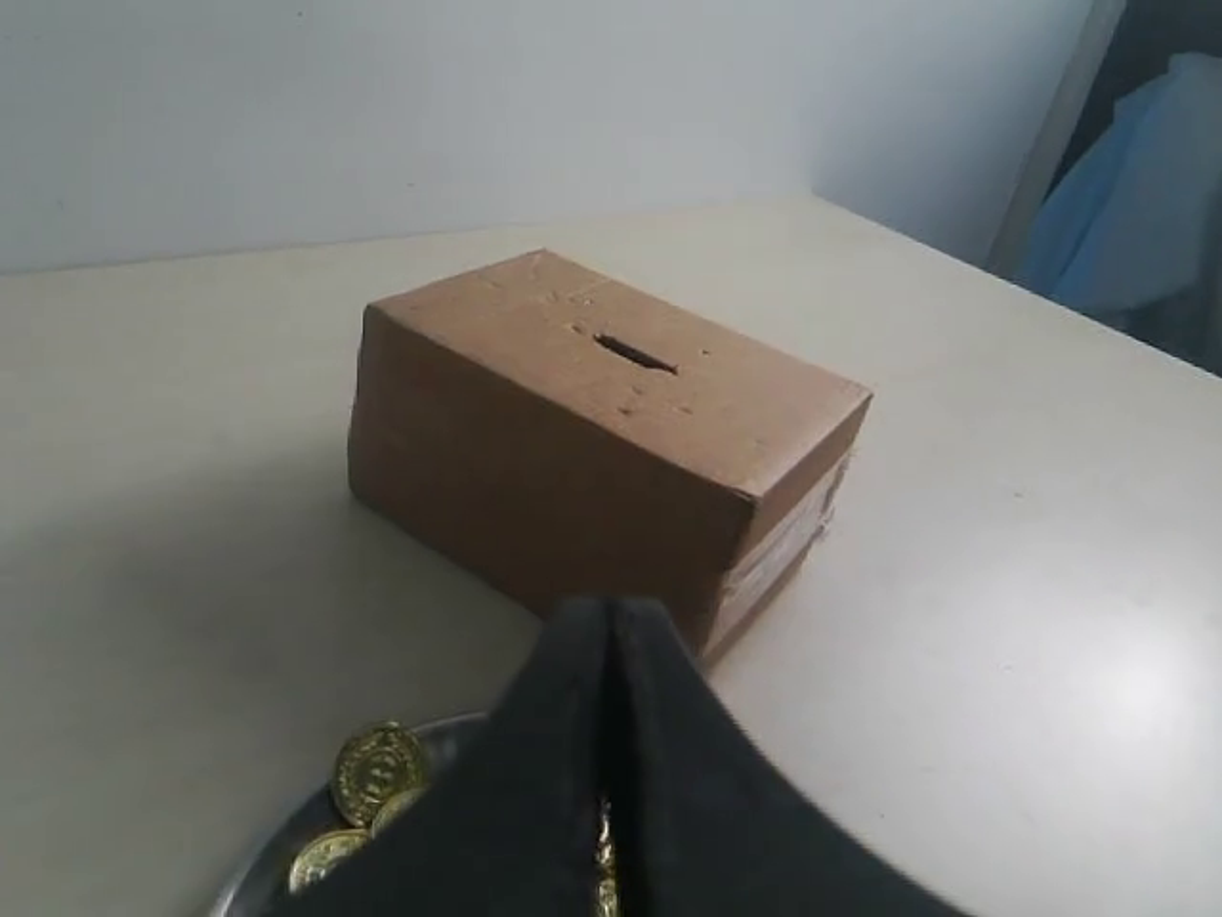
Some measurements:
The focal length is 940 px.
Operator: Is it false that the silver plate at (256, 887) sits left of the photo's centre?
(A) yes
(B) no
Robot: B
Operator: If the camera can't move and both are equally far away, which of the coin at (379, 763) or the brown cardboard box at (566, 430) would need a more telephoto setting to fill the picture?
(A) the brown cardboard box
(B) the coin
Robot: B
